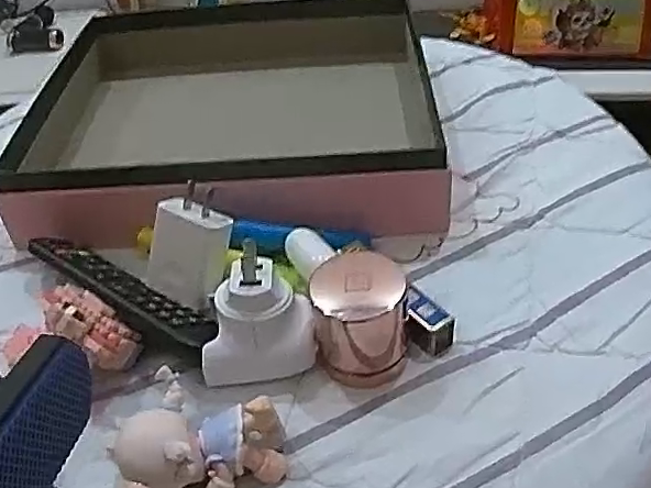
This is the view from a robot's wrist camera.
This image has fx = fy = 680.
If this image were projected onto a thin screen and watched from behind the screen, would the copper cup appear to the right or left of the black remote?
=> Left.
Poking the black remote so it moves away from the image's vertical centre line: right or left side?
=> Right.
